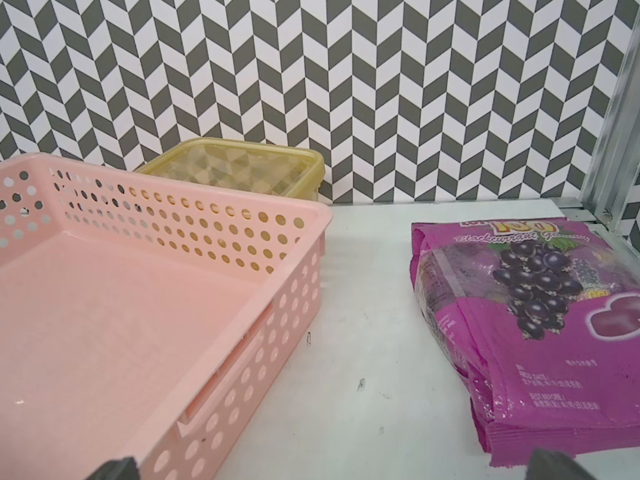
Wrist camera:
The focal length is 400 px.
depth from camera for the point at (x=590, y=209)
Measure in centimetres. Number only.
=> 48.2
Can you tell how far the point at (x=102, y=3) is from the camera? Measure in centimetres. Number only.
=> 38.9
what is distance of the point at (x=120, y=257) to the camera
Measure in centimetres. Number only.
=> 36.3
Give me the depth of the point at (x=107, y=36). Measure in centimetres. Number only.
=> 40.6
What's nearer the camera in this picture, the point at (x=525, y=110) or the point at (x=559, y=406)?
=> point at (x=559, y=406)
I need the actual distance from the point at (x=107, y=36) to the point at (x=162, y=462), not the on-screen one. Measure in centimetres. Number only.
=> 41.3
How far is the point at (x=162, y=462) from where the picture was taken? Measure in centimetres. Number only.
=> 16.0
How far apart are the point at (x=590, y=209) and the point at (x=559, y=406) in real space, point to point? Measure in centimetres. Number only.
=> 37.0
